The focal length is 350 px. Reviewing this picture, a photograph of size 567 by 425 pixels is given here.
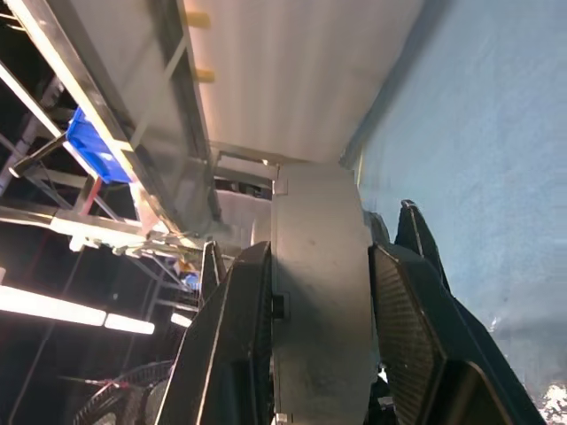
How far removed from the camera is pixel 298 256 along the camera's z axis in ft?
0.29

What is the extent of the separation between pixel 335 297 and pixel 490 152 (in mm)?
324

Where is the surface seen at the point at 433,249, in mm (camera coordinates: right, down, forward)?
(42, 10, 94)

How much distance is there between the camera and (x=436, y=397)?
6.2cm

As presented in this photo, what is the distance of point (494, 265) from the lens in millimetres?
284

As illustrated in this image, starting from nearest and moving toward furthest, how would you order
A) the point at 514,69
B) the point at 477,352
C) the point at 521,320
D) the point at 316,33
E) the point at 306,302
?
1. the point at 477,352
2. the point at 306,302
3. the point at 521,320
4. the point at 514,69
5. the point at 316,33

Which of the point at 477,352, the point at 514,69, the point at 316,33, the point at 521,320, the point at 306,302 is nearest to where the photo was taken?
the point at 477,352

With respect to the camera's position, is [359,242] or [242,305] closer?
[242,305]

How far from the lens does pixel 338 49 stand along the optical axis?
2.767 feet

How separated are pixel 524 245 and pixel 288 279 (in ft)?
0.81

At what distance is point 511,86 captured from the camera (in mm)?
322

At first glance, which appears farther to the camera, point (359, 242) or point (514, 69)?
point (514, 69)

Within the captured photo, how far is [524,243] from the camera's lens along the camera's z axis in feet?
0.84

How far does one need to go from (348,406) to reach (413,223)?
0.05 m

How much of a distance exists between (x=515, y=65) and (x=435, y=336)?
36.5 centimetres

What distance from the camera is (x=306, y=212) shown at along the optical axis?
0.316 ft

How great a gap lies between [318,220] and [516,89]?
321mm

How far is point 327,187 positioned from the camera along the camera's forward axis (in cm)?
10.2

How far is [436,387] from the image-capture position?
0.06 meters

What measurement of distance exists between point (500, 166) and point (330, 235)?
29.1cm

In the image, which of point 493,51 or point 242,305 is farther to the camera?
point 493,51

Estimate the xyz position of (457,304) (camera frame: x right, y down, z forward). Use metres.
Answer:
(0.036, 0.018, 0.069)

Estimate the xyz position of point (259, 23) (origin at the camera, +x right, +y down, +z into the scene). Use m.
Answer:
(-0.046, -0.439, 0.798)
